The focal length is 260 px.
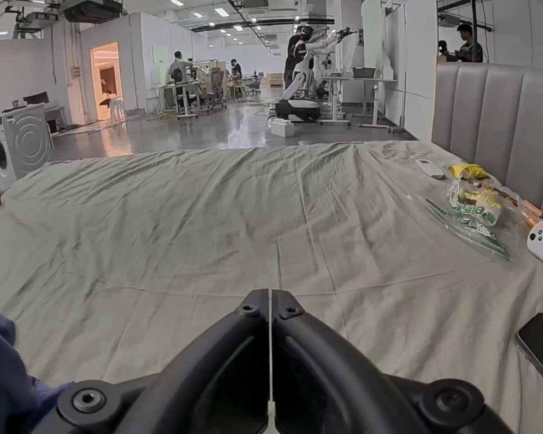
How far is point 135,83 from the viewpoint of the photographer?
5.828 metres

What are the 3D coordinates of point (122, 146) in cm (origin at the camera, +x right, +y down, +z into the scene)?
(-236.9, -105.4, 360.0)

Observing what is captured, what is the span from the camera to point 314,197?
23.80 inches

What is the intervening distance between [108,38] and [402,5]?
7239 millimetres

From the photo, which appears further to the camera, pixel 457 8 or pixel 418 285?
pixel 457 8

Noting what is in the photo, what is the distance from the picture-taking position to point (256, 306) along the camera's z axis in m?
0.095

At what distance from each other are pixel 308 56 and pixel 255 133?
4.881ft

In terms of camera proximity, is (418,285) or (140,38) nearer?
(418,285)

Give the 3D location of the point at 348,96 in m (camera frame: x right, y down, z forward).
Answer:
(1.595, -2.418, 4.803)

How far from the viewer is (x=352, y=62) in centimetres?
464.4

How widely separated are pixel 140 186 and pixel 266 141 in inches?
100.98

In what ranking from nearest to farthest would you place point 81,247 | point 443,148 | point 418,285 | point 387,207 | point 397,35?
point 418,285
point 81,247
point 387,207
point 443,148
point 397,35

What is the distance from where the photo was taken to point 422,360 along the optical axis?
0.798ft

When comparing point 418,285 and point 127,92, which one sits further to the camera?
point 127,92

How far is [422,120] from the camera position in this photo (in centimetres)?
247.4

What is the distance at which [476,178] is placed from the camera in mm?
607

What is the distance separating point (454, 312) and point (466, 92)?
2.571 feet

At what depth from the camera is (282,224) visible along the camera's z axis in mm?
515

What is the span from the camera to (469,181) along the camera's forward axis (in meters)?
0.473

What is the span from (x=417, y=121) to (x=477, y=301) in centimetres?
298.9

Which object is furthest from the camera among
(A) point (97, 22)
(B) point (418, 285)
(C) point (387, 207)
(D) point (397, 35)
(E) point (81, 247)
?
(A) point (97, 22)

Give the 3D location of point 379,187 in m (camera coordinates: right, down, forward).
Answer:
(0.278, -0.071, 0.634)

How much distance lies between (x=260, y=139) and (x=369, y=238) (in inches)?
115.38
